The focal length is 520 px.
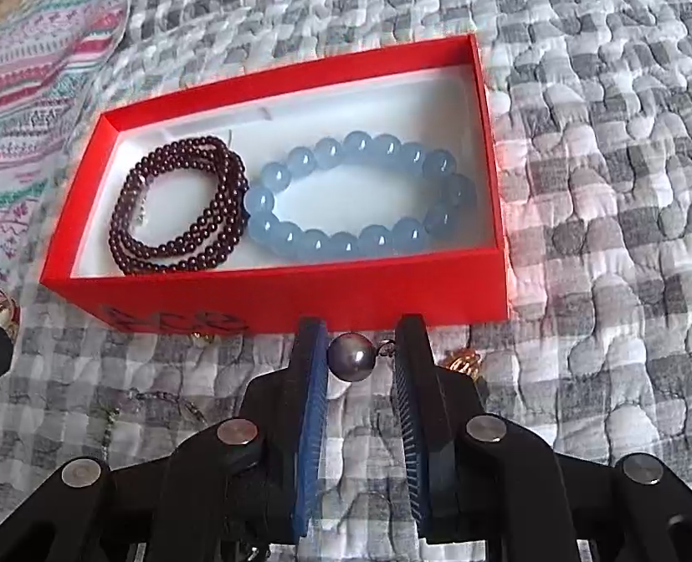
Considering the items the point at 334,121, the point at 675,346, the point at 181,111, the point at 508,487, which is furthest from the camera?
the point at 181,111

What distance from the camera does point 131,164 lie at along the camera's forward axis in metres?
0.22

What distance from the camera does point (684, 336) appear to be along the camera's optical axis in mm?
158

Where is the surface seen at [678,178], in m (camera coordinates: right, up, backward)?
(0.140, 0.038, -0.181)

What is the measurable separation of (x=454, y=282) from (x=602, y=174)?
0.318 ft

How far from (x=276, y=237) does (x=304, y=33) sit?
0.583 feet

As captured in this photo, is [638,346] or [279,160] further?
[279,160]

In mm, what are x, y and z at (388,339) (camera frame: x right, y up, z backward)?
(16, -22, -195)

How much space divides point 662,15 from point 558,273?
0.17m

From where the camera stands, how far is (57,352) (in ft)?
0.79

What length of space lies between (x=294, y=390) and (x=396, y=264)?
0.207 feet

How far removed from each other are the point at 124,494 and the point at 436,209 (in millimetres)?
125

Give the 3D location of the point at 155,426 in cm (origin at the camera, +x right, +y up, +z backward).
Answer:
(-8.3, -6.6, -20.9)

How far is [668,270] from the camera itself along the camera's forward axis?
0.17 metres

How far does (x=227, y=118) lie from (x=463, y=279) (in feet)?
0.42

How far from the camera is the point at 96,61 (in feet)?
1.35

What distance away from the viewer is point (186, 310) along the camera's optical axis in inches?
7.68

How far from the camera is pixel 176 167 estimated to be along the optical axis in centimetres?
21.5

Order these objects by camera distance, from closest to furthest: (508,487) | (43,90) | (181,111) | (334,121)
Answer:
(508,487), (334,121), (181,111), (43,90)

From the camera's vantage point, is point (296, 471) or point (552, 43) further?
point (552, 43)

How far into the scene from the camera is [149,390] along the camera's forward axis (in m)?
0.22

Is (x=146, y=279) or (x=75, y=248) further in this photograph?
(x=75, y=248)

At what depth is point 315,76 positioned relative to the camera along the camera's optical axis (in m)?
0.20
